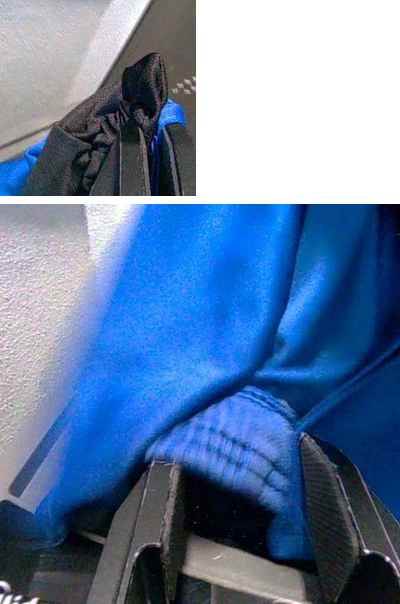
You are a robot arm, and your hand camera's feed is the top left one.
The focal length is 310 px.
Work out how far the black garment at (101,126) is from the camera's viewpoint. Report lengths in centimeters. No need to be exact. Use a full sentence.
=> In this image, the depth of the black garment at (101,126) is roughly 11 cm.
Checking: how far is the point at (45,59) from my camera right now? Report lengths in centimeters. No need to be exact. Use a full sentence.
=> Along the camera's viewing axis, the point at (45,59) is 51 cm out.
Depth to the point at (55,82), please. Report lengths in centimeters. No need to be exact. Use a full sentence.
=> The camera sees the point at (55,82) at a depth of 56 cm.
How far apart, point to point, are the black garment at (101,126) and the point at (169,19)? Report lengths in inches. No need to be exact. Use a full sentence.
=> As the crow flies, the black garment at (101,126) to the point at (169,19) is 10 in.
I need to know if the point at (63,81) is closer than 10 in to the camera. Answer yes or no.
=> No
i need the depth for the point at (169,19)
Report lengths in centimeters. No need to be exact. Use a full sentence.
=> In camera coordinates, the point at (169,19) has a depth of 35 cm.
